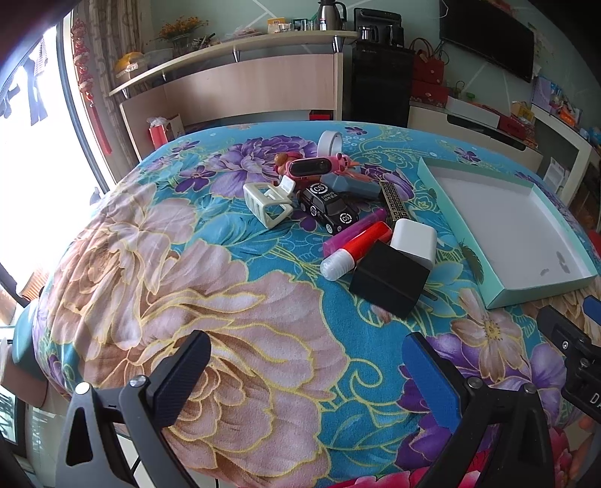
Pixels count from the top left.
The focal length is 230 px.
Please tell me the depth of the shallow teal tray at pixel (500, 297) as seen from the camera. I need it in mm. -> Estimated at 143 mm.
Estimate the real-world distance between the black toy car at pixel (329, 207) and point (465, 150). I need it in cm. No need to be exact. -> ~42 cm
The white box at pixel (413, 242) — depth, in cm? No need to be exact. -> Its depth is about 18 cm.
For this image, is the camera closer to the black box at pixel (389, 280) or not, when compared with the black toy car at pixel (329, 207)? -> Yes
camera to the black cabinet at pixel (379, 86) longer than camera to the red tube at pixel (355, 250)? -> Yes
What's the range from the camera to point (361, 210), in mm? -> 249 mm.
